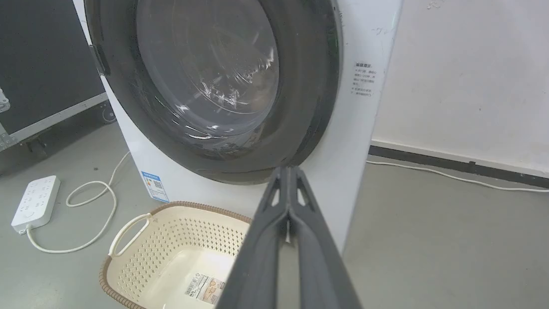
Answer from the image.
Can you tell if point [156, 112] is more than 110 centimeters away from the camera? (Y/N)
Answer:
N.
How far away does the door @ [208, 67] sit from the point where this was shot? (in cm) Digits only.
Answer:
48.6
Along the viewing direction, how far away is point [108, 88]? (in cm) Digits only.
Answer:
58.2
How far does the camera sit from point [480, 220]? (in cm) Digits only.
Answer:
71.4
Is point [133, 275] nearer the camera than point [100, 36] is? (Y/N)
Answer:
N.
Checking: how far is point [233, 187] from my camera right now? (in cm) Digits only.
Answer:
59.9
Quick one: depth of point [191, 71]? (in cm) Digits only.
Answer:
50.9
